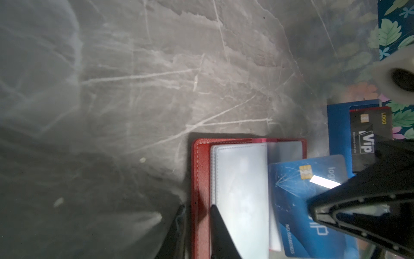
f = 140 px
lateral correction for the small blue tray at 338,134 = right
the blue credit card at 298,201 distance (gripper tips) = 8.6 cm
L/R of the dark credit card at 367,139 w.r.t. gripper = right
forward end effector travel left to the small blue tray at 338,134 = 12.8 cm
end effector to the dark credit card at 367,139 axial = 11.5 cm
